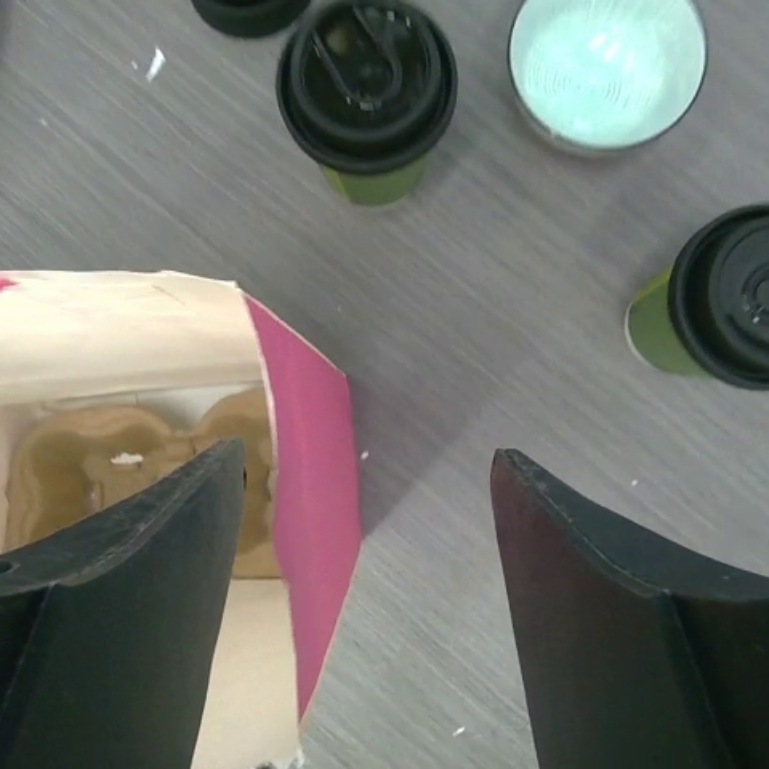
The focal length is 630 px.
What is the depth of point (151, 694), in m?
0.09
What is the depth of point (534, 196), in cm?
40.9
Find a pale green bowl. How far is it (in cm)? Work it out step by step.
Pixel: (607, 72)
Endpoints: (513, 76), (702, 76)
Span in the image = 702 - 513 = 189 px
Real span ~ 10.6 cm
Distance from the camera = focal length * real span / span in the image = 630 * 10.6 / 189 = 35.3 cm
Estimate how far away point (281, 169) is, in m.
0.42
